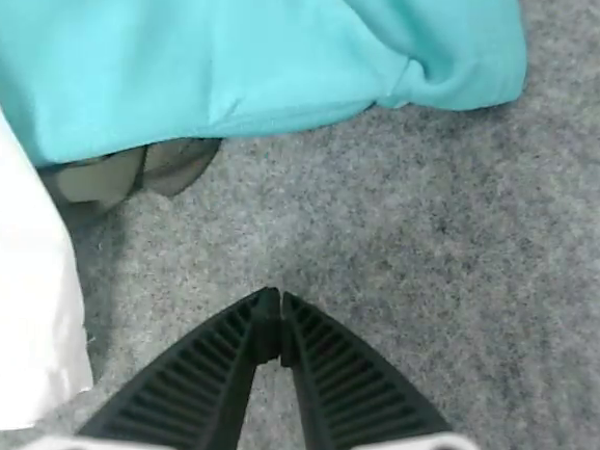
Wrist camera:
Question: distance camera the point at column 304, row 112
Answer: 133mm.

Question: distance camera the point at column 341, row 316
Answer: 136mm.

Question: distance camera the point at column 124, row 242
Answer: 142mm.

